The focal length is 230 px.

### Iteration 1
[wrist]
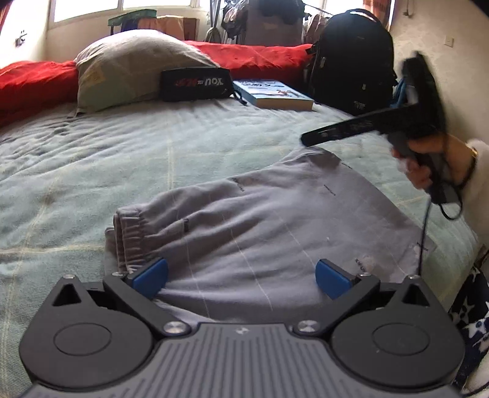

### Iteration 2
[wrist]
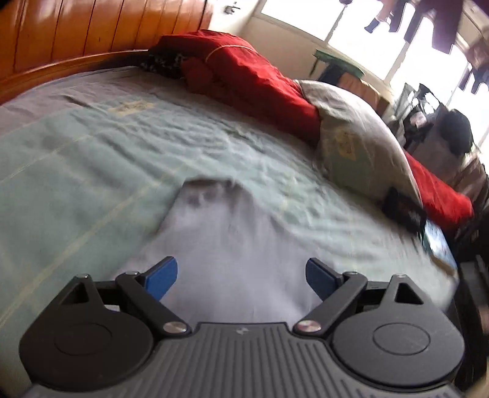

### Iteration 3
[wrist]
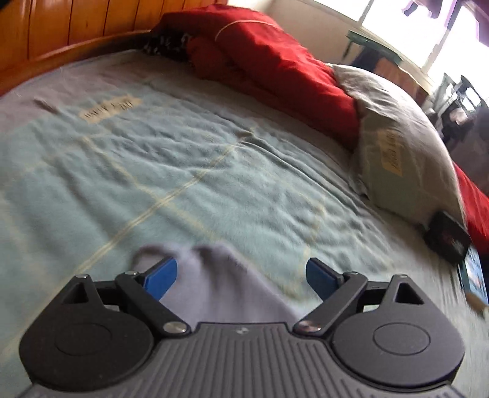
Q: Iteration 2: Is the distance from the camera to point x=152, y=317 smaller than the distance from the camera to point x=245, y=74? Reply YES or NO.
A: YES
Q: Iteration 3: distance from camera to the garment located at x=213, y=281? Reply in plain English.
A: The depth of the garment located at x=213, y=281 is 0.183 m.
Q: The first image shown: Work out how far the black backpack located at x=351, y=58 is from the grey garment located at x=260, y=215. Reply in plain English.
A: Straight-line distance, the black backpack located at x=351, y=58 to the grey garment located at x=260, y=215: 0.774 m.
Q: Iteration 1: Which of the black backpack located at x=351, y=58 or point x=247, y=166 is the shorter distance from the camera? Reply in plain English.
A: Out of the black backpack located at x=351, y=58 and point x=247, y=166, closest to the camera is point x=247, y=166.
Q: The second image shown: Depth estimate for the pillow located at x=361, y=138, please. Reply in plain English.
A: The camera sees the pillow located at x=361, y=138 at a depth of 0.609 m.
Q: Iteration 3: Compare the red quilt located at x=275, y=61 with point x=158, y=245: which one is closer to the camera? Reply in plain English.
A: Between point x=158, y=245 and the red quilt located at x=275, y=61, the nearer to the camera turns out to be point x=158, y=245.
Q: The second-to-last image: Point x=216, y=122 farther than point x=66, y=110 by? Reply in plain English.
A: Relative to point x=66, y=110, point x=216, y=122 is further back by 0.214 m.
